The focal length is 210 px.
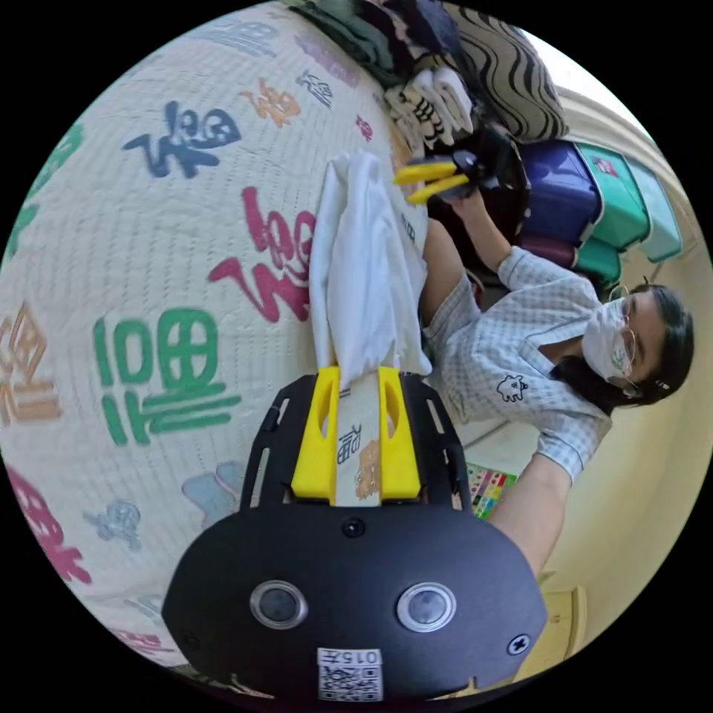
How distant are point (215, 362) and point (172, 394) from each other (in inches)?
1.70

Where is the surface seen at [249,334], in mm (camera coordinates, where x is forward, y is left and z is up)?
(170, 96, 26)

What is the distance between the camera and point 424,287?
0.689 meters

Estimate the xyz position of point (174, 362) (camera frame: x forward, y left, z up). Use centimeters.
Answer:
(11.6, 13.4, 0.1)

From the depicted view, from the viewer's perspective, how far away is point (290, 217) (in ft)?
0.568

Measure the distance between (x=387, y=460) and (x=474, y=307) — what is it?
2.683 feet

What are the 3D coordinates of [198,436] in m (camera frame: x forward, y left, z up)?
(0.139, 0.134, -0.061)

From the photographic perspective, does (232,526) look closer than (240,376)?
Yes

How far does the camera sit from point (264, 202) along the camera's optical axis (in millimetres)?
144

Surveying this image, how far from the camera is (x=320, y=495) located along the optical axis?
0.200 feet

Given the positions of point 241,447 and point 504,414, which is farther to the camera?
point 504,414

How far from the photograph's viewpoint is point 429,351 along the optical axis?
785 millimetres

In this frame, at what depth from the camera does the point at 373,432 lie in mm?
429

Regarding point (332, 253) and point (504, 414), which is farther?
point (504, 414)

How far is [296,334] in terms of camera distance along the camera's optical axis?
218 millimetres

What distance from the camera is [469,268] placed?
1196 mm

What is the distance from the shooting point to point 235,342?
160 mm

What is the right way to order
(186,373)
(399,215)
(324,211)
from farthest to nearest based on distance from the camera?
(399,215) > (324,211) > (186,373)

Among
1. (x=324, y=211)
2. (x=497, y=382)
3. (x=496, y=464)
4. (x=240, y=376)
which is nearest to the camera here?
(x=240, y=376)

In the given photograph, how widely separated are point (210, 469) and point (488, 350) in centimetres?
71.2

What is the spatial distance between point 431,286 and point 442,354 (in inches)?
10.09

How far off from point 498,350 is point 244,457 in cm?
67.6

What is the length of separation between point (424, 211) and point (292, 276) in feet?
1.839
